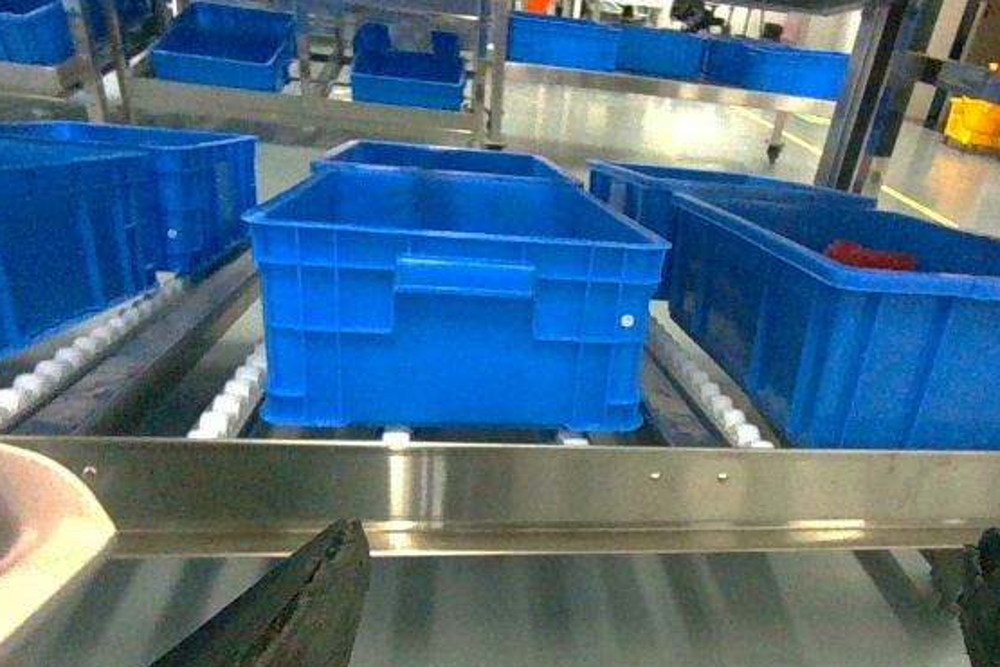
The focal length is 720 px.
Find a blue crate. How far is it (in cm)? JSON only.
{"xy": [435, 298], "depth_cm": 54.6}
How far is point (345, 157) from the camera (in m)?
1.066
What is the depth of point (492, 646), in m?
0.828
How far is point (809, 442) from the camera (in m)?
0.626
